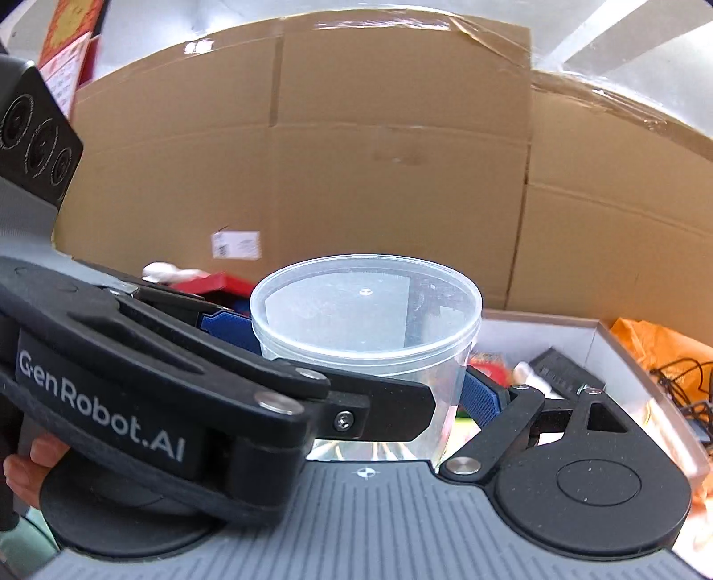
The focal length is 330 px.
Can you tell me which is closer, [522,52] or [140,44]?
[522,52]

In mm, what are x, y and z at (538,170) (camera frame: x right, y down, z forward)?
(218, -149, 363)

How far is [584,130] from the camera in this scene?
1.085ft

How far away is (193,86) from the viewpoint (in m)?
0.401

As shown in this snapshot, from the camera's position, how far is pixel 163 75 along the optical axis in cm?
40.3

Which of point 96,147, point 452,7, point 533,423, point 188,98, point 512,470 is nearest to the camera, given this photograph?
point 512,470

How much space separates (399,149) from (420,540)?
406mm

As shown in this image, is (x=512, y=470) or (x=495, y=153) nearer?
(x=512, y=470)

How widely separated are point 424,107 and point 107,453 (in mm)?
424

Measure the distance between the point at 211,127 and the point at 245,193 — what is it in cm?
12.3

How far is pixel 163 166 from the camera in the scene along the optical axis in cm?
45.2

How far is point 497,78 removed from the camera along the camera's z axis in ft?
1.090

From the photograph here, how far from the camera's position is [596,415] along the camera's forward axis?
7.5cm

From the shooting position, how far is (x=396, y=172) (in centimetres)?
39.6

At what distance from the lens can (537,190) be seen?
0.371m

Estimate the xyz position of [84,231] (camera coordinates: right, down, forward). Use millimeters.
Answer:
(-632, -127, 539)

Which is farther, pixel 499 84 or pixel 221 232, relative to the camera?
pixel 221 232

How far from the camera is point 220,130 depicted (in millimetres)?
414

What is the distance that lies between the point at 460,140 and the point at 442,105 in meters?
0.049

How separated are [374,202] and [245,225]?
190 millimetres

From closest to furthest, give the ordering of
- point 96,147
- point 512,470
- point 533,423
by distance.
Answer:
1. point 512,470
2. point 533,423
3. point 96,147

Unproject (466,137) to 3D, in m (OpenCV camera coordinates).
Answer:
(0.122, -0.185, 0.366)

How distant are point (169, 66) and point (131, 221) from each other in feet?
0.947
